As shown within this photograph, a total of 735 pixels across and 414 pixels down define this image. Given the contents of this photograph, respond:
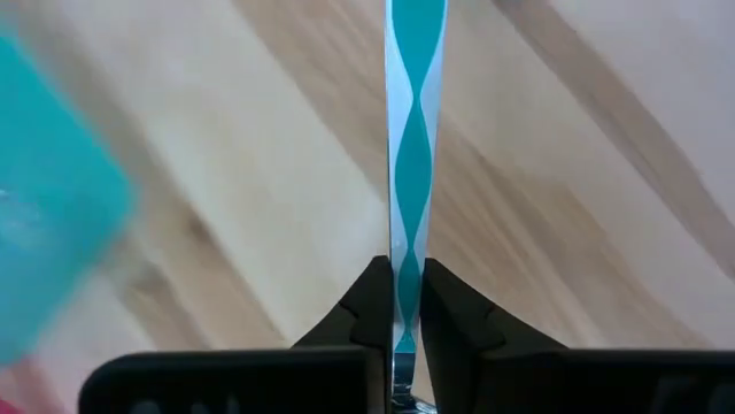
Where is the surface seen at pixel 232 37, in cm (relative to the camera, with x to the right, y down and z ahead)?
(-7.2, -9.0, 19.1)

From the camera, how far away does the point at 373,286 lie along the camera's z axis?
8.4 centimetres

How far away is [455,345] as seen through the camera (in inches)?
2.61

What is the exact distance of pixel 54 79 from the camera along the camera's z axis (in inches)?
8.97

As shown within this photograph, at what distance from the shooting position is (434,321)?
0.079m

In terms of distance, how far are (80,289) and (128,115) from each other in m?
0.116

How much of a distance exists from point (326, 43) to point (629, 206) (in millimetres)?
150

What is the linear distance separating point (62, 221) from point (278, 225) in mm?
155

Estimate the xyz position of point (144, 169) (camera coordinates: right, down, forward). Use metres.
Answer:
(-0.132, -0.024, 0.214)

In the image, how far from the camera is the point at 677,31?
0.139 metres

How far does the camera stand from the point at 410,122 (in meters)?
0.080

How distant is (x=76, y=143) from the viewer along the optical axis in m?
0.227

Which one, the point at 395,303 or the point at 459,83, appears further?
the point at 459,83

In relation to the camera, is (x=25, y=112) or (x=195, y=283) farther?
(x=25, y=112)

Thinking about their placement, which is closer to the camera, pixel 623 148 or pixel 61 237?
pixel 623 148

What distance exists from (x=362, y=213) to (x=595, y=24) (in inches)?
4.89

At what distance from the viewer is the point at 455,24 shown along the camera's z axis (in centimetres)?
16.0

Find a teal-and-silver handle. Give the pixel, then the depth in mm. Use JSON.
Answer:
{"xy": [410, 138], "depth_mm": 81}
